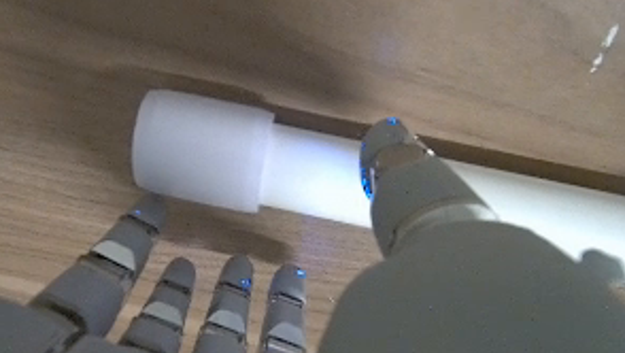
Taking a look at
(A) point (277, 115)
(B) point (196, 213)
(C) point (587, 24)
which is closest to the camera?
(C) point (587, 24)

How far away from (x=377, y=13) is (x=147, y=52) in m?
0.08

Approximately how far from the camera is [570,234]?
6.40 inches

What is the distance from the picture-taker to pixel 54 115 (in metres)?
0.18

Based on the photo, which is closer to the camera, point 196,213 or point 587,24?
point 587,24

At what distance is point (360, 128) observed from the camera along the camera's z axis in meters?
0.18

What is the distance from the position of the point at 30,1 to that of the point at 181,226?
0.10m

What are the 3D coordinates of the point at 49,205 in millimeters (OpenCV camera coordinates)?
(-124, 12, 211)

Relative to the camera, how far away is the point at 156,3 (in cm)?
15.8

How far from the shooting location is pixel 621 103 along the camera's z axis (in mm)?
167

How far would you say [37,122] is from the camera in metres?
0.19

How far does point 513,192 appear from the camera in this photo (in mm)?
165

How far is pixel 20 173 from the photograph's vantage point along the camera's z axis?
0.20m

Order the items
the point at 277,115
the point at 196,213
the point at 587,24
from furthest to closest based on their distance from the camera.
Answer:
the point at 196,213, the point at 277,115, the point at 587,24

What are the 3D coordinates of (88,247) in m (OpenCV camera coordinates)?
(-0.114, 0.033, 0.224)

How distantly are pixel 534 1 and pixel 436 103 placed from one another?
3.6cm

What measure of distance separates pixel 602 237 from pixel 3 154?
23.2cm

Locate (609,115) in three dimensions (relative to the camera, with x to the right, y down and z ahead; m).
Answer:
(0.094, -0.016, 0.169)

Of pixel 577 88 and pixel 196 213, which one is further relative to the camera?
pixel 196 213

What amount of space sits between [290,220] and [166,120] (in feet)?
0.23

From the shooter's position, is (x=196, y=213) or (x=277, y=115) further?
(x=196, y=213)

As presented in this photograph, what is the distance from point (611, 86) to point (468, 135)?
0.136 ft

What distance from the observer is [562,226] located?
163 millimetres
